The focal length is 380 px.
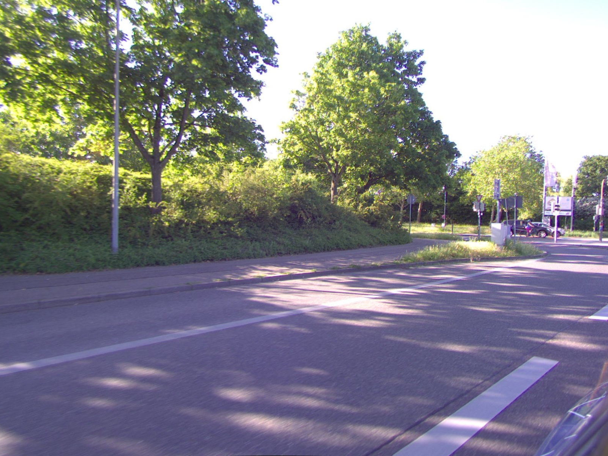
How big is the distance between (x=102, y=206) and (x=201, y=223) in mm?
3324

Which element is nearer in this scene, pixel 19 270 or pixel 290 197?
pixel 19 270

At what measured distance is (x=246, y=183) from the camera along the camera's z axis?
17.2m

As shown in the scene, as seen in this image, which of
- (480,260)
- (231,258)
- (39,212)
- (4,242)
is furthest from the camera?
(480,260)

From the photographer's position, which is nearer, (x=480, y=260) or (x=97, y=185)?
(x=97, y=185)

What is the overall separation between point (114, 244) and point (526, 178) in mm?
63514

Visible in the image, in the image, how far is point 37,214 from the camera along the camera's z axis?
32.9 ft

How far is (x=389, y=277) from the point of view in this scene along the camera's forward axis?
10.9 m

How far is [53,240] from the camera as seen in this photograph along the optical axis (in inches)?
402

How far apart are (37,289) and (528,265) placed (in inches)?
593

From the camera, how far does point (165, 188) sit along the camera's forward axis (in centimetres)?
1576

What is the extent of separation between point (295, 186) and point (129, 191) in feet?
23.8

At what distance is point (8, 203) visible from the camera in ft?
31.4

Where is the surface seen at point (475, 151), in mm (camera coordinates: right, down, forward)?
(33761, -14625, 77250)

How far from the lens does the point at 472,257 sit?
15.9 metres

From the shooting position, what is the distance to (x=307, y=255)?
14470 mm

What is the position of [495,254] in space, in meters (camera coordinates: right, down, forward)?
(8.24, 1.10, 16.95)

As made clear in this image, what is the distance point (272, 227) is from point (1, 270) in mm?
9685

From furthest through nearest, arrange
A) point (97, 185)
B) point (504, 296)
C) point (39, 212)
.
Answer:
point (97, 185) > point (39, 212) > point (504, 296)

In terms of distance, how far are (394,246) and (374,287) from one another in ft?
34.5

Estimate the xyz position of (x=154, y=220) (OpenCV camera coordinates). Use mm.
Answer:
(-4823, -221, 11843)

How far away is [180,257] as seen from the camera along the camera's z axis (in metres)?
11.5

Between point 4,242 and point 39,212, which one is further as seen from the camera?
point 39,212
